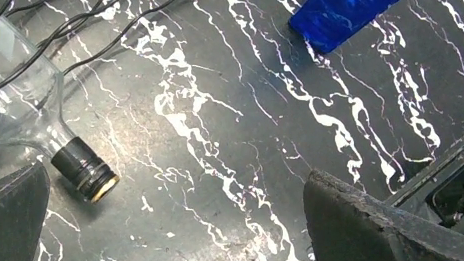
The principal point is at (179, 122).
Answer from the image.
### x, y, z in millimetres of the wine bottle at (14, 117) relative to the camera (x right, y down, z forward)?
(-121, -4, 317)

